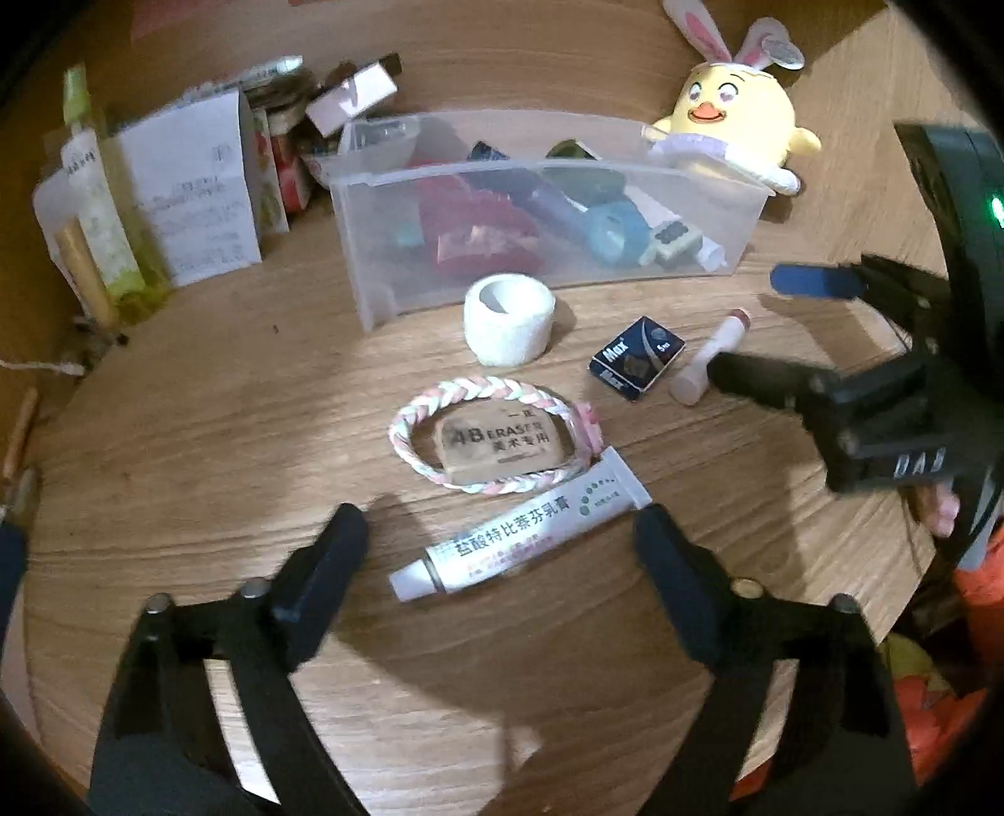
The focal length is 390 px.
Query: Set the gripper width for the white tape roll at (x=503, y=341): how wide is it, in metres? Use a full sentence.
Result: Measured across, the white tape roll at (x=503, y=341) comes to 0.037m.
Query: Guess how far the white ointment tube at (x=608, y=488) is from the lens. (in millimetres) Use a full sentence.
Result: From the viewpoint of this photo, the white ointment tube at (x=608, y=488) is 121mm away.
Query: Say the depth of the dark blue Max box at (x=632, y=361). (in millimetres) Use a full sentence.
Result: The distance between the lens and the dark blue Max box at (x=632, y=361) is 164mm.
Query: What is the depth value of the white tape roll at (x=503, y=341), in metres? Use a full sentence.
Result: In camera coordinates, the white tape roll at (x=503, y=341) has a depth of 0.155m.
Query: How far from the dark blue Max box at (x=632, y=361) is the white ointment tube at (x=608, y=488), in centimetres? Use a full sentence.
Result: The distance from the white ointment tube at (x=608, y=488) to the dark blue Max box at (x=632, y=361) is 6.8cm.
